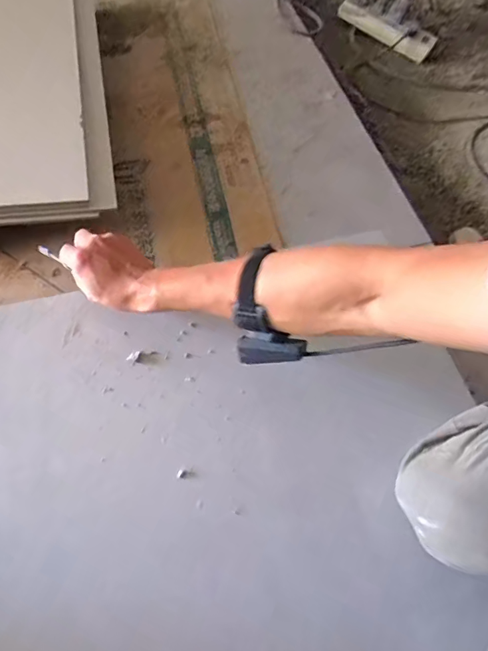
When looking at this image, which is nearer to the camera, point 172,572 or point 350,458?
point 172,572

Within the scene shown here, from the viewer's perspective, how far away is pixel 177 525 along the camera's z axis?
503 mm

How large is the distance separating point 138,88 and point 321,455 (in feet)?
2.319

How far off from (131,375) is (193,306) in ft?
0.447

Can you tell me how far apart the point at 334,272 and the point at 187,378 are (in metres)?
0.242

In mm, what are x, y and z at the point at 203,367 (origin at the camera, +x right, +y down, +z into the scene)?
(-54, 53, 578)

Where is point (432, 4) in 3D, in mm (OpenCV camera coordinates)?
(434, -757, 1166)

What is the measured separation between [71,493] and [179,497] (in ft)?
0.395

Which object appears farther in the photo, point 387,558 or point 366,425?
point 366,425

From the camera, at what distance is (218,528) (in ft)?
1.668

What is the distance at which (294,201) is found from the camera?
778 millimetres

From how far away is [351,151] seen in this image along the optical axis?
34.35 inches

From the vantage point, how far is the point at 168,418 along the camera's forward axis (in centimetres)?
54.2

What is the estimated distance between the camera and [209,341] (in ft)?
1.935

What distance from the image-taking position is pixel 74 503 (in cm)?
48.7

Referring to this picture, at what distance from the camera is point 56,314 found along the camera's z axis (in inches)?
22.39

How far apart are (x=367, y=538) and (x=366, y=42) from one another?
3.324 ft

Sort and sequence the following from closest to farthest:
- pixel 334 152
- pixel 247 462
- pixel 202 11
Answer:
pixel 247 462 → pixel 334 152 → pixel 202 11

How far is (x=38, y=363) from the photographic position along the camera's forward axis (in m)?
0.540

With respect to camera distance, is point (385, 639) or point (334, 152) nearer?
point (385, 639)

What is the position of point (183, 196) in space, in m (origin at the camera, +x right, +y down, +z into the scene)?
(-0.101, -0.208, 0.744)

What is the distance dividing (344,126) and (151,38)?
0.424 m

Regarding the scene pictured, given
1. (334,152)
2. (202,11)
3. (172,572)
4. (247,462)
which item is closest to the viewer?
(172,572)
